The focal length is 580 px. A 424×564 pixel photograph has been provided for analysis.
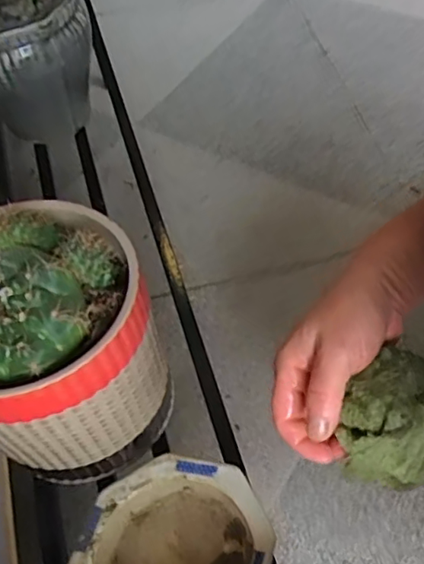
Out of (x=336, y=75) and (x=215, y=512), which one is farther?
(x=336, y=75)

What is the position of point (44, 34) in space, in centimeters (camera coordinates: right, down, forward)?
(-13.8, -20.5, 53.9)

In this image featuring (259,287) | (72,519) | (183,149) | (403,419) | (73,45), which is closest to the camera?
(403,419)

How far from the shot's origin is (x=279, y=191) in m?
0.732

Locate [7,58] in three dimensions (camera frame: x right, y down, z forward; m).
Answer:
(-0.171, -0.187, 0.544)

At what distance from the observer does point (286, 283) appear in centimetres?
64.6

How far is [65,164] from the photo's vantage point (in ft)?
2.434

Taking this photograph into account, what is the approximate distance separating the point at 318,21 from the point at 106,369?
799mm

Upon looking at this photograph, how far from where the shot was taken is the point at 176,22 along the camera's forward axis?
98.7 centimetres

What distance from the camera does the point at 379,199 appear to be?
705mm

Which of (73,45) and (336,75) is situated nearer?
(73,45)

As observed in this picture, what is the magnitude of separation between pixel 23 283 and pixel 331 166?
1.699ft

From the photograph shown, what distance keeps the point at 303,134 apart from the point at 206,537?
57.3cm

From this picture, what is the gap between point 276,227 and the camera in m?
0.696

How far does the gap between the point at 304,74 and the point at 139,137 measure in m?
0.262

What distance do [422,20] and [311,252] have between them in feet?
1.611

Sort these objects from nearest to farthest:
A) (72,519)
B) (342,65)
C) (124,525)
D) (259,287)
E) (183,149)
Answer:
(124,525)
(72,519)
(259,287)
(183,149)
(342,65)

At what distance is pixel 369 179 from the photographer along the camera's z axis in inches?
28.49

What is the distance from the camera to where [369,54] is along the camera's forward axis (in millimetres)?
886

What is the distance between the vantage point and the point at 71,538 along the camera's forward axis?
1.657ft

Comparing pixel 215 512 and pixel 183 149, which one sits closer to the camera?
pixel 215 512

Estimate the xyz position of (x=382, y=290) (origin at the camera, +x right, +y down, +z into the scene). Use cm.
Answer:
(10.2, 0.6, 34.2)

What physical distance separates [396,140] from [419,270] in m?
0.460
